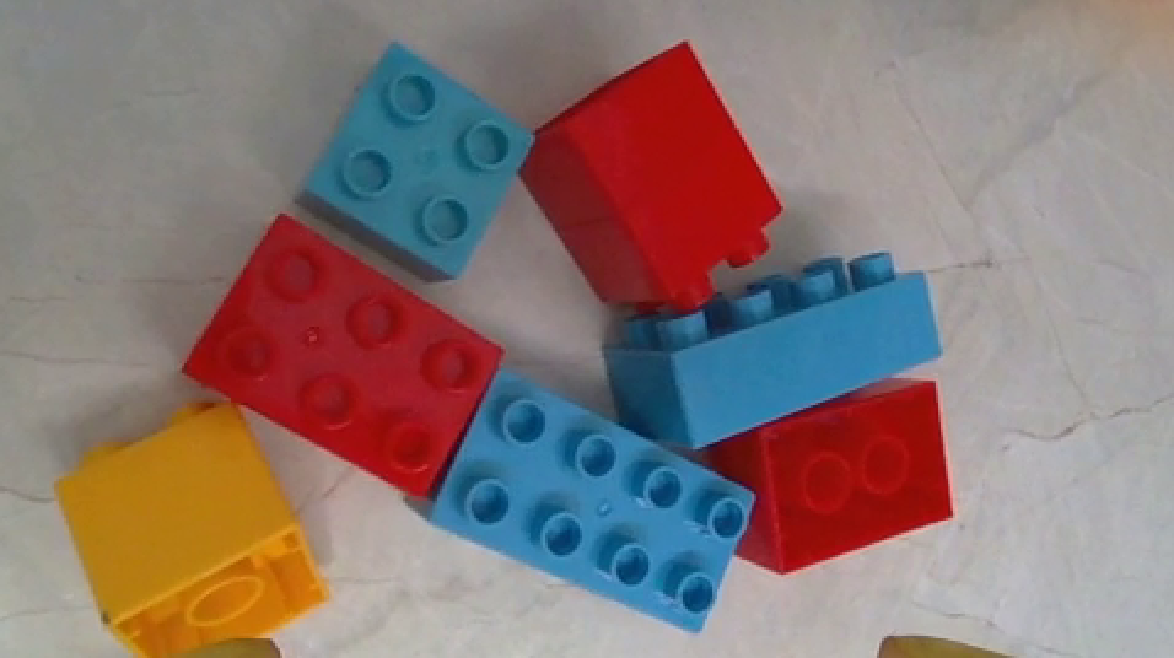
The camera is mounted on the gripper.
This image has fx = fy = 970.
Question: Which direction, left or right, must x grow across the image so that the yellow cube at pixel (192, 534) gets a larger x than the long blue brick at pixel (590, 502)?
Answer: Left

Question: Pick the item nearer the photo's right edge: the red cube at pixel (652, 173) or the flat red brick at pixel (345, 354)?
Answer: The red cube

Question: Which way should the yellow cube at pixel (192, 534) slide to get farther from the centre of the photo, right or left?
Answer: Left

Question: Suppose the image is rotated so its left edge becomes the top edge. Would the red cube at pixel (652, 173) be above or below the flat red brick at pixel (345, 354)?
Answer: Below

